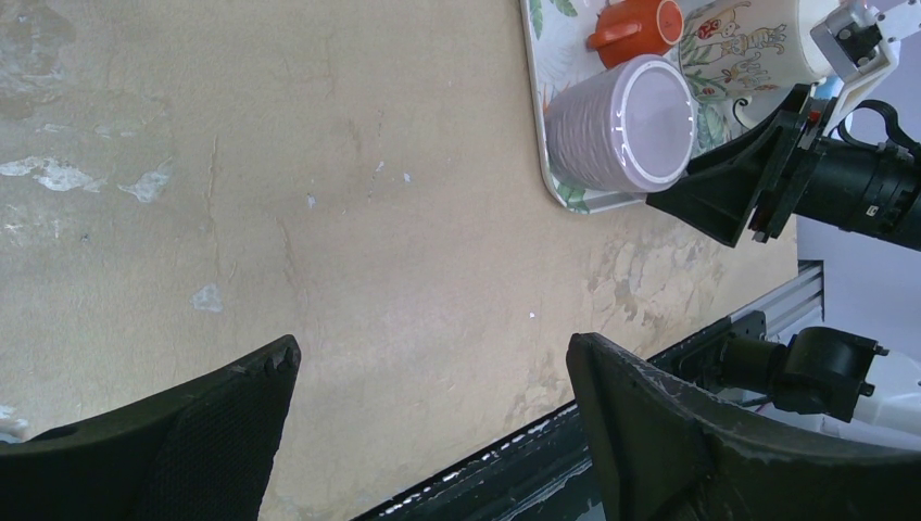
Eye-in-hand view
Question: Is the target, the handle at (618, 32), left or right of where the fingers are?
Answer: right

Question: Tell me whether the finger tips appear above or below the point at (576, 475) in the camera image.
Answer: above

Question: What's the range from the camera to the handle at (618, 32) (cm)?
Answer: 40

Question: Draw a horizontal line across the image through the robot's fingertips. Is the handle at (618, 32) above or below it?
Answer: above

